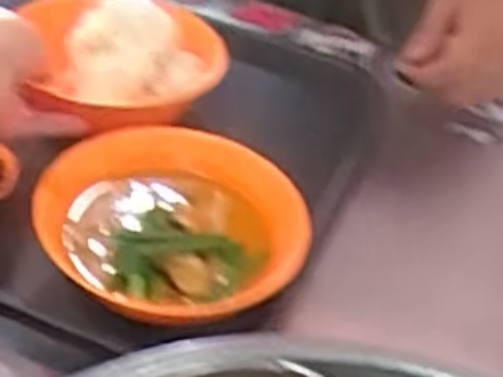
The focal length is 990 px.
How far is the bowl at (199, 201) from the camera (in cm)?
58.6
